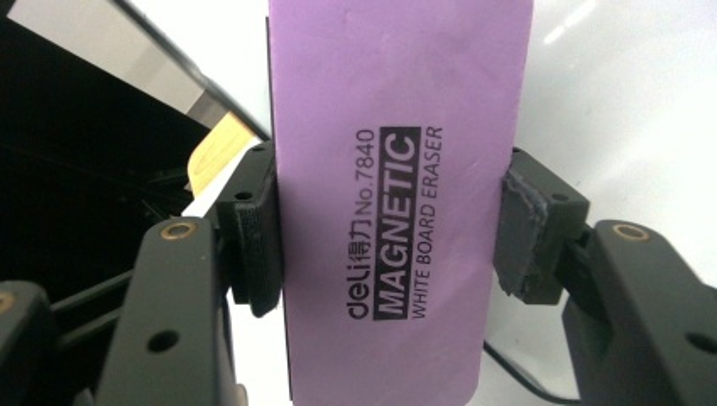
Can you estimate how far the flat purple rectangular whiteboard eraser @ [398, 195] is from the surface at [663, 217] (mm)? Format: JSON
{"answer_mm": 151}
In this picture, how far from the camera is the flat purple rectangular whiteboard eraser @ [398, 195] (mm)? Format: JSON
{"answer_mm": 90}
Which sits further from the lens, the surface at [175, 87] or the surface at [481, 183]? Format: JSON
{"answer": "surface at [175, 87]"}
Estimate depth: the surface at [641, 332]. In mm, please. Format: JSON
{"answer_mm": 52}
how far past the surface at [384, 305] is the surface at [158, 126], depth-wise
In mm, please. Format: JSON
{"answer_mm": 1122}
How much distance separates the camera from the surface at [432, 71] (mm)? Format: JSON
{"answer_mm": 82}
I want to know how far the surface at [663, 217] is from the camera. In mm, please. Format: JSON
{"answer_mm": 167}
